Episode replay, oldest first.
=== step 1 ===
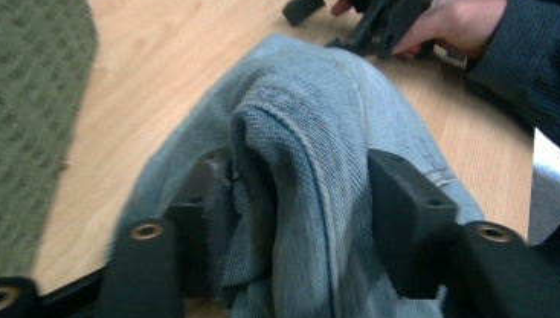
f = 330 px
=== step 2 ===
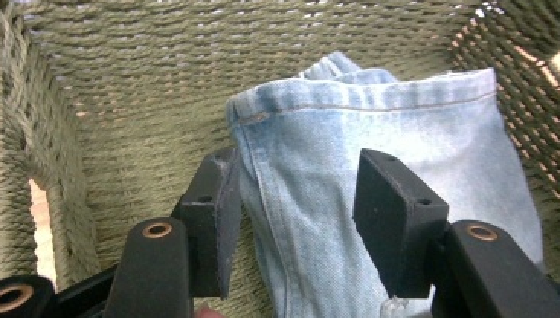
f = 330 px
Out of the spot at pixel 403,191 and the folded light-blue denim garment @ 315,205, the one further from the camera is the folded light-blue denim garment @ 315,205.
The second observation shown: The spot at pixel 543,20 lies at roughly 283 millimetres from the camera.
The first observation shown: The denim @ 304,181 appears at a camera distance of 84 millimetres.
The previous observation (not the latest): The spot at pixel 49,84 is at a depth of 196 millimetres.
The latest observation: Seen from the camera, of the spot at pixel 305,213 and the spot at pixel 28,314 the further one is the spot at pixel 305,213.
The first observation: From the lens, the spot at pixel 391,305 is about 90 millimetres away.
